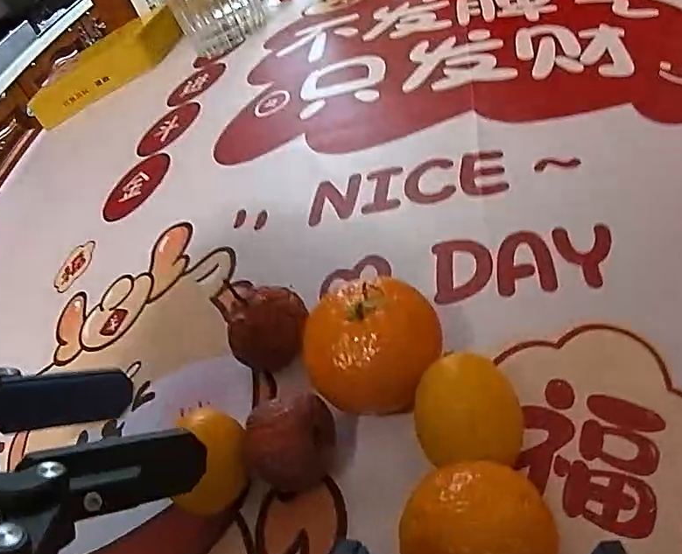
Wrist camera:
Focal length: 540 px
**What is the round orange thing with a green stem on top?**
It is a citrus fruit that looks like a mandarin or orange.

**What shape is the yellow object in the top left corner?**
A long rectangular box shape

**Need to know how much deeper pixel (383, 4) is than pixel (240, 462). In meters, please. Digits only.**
0.260

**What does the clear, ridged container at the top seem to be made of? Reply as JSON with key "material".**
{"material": "glass"}

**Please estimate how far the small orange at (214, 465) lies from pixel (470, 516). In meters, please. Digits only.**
0.086

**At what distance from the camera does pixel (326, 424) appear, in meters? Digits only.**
0.165

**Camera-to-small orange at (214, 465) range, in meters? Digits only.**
0.160

